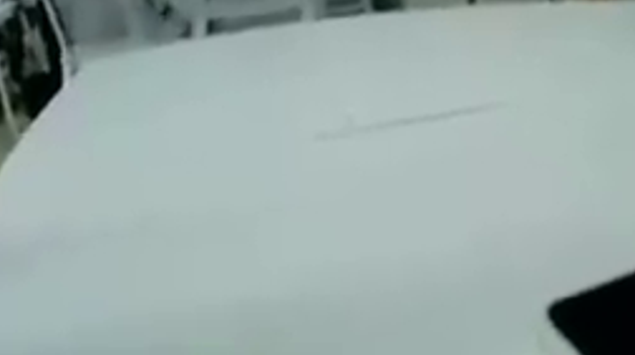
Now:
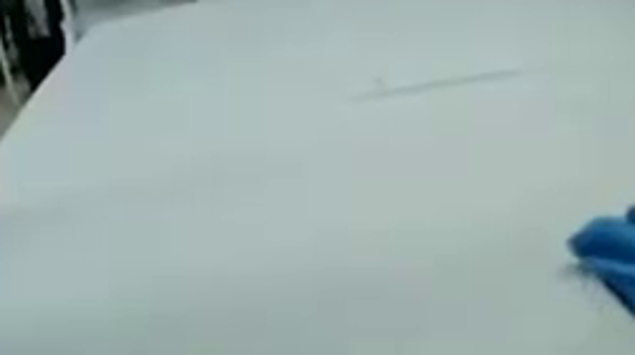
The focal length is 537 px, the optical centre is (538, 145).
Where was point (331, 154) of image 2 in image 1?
[313, 189]
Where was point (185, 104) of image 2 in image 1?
[176, 141]
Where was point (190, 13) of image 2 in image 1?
[185, 50]
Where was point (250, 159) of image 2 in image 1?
[236, 194]
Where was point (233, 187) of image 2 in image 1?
[218, 221]
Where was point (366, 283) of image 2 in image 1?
[340, 311]
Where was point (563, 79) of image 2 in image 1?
[543, 110]
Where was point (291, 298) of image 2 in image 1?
[269, 326]
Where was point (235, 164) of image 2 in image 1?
[222, 199]
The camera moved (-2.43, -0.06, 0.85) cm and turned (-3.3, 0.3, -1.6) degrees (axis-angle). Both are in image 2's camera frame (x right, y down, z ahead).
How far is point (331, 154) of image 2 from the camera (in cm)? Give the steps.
Same point in image 1: (313, 189)
Lens distortion: too large to triangulate
Estimated depth ≈ 43.9 cm
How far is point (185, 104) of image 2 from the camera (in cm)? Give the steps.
Same point in image 1: (176, 141)
Lens distortion: too large to triangulate
Estimated depth ≈ 50.6 cm
